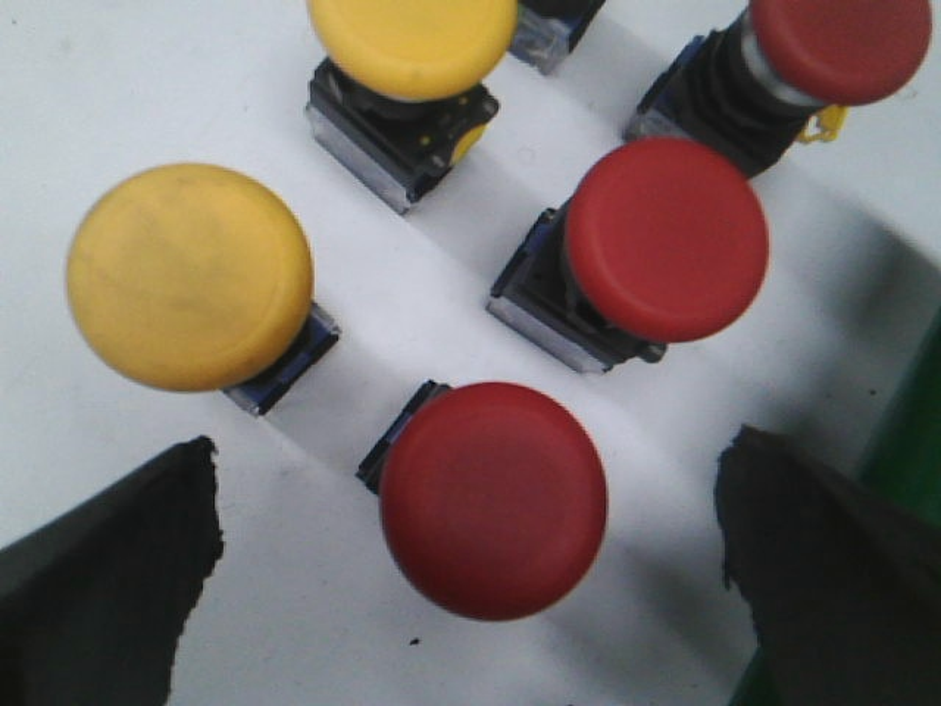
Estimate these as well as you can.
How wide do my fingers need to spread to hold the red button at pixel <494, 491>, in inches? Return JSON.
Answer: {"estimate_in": 1.5}
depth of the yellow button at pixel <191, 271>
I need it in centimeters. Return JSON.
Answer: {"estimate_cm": 11.6}
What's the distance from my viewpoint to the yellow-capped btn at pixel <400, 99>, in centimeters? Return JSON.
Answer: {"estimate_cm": 13.2}
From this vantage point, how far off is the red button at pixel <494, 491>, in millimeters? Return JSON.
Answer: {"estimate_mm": 118}
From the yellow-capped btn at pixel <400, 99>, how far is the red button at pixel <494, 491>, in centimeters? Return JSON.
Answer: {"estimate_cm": 7.2}
